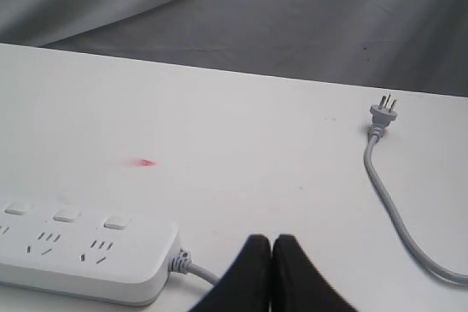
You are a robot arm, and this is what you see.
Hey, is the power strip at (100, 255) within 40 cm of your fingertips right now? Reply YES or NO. YES
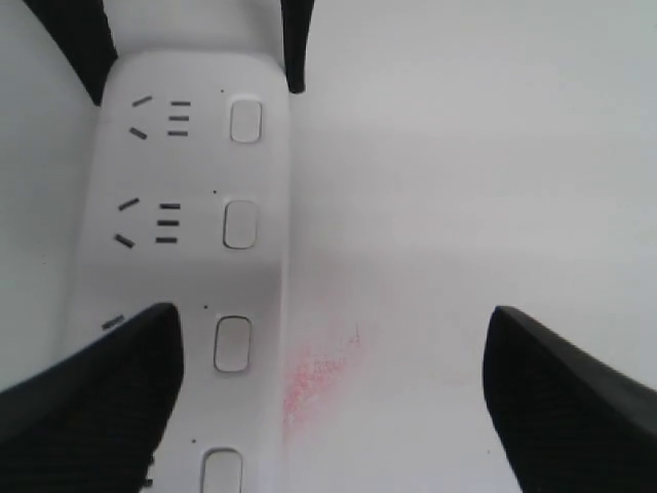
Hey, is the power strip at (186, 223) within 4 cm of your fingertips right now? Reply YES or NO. NO
